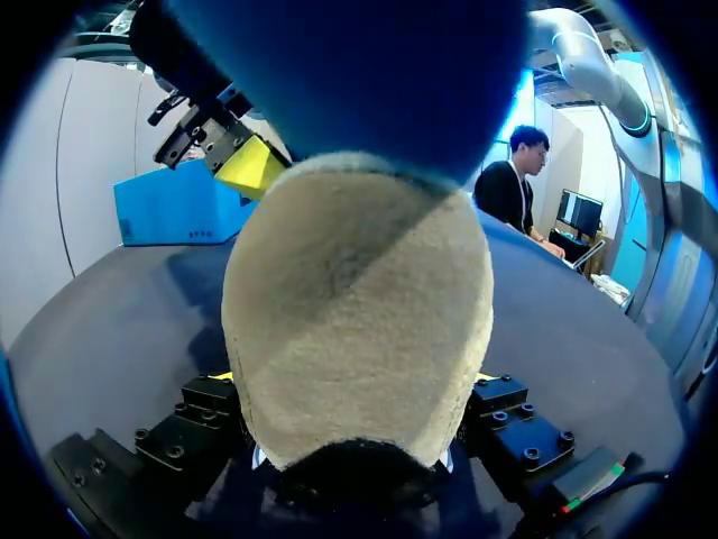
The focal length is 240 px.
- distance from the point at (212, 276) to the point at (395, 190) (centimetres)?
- Straight line: 26.2 cm.
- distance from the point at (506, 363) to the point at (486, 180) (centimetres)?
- Straight line: 122.7 cm.
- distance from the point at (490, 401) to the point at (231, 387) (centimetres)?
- Straight line: 8.7 cm.
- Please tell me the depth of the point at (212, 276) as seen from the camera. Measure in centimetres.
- Somewhere near 24.1 cm.
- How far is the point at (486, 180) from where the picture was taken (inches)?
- That's 41.8 in.
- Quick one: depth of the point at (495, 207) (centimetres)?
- 105.2 cm or so.
